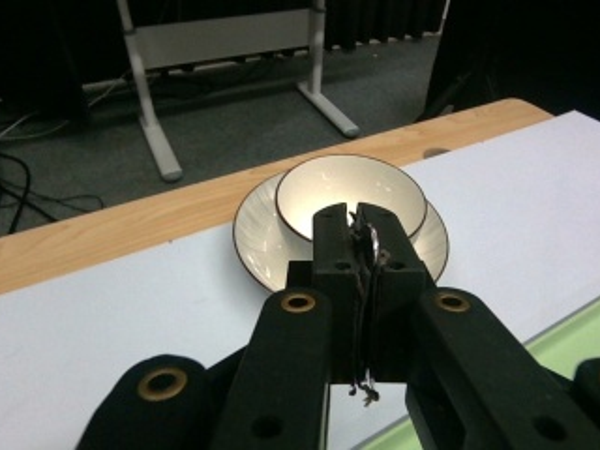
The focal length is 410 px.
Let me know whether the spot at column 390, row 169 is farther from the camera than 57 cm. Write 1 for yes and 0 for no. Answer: 0
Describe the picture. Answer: A black gripper reaches over a cream bowl with a dark rim resting on a matching plate, on a wooden table partly covered by a white sheet, with a grey floor and dark curtains behind.
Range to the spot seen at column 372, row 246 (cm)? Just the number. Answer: 9.1
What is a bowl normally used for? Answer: A bowl is normally used for holding food such as soup, cereal or rice.
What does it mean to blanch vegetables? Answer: Boil them briefly, then cool them quickly.
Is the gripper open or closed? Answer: The gripper's jaws are closed, or very nearly so.
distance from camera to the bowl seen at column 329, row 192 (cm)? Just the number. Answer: 34.9
